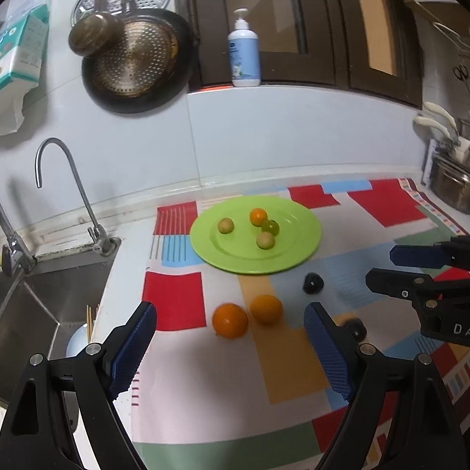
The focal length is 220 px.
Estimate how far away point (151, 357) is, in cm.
21.0
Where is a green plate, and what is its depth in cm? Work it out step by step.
Pixel: (233, 252)
Endpoints: (190, 235), (320, 235)
Span in the image = 320 - 190 = 130 px
True span: about 21.0 cm
Distance from the camera = focal length * true span / span in the image = 220 * 21.0 / 130 = 35.5 cm
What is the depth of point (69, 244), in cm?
43.4
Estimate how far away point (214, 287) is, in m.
0.292
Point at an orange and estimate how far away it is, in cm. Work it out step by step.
Pixel: (229, 319)
Endpoints: (212, 321), (248, 321)
Span in the image = 248 - 212 = 36 px
True span: about 3.7 cm
Distance from the camera = focal length * true span / span in the image = 220 * 3.7 / 36 = 22.6 cm
